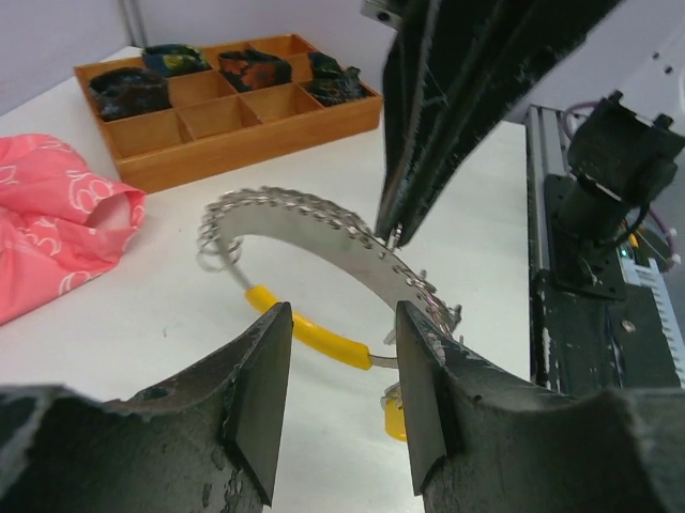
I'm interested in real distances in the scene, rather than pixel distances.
Based on this photo, what's the distance between the spot at pixel x=52, y=226 and the spot at pixel x=452, y=497? 43.8 centimeters
From where this photo was taken, how far away is the spot at pixel x=24, y=319? 35.0 centimeters
Depth-wise, the spot at pixel x=52, y=226 or the spot at pixel x=487, y=401: which comes first? the spot at pixel x=487, y=401
Please tell me the depth of the spot at pixel x=270, y=68 as seen from the camera. 55.5 centimeters
Camera distance of the spot at pixel x=326, y=385? 33.0 centimeters
